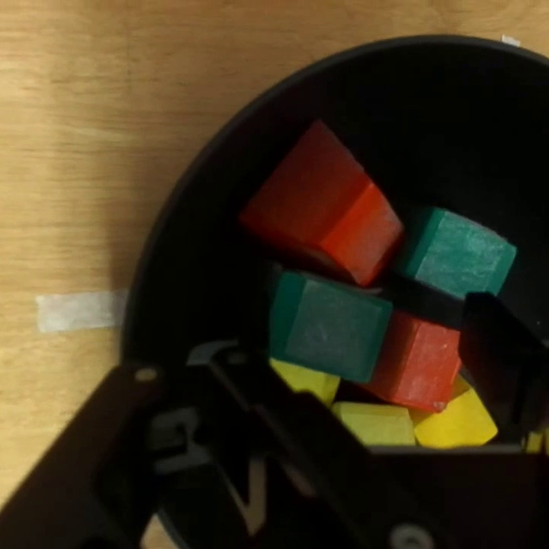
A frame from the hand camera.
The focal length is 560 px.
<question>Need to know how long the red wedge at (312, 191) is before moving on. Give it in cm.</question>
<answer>I'd say 4.4 centimeters.</answer>
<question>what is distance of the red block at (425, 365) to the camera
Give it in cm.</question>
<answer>Approximately 17.3 centimeters.</answer>
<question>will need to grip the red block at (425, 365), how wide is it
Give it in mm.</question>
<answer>Something like 26 millimeters.</answer>
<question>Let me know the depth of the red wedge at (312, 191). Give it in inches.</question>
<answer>I'd say 6.4 inches.</answer>
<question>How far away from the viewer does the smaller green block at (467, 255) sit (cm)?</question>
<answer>About 17.5 centimeters from the camera.</answer>
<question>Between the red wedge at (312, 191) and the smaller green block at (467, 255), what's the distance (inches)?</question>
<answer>The distance is about 2.1 inches.</answer>
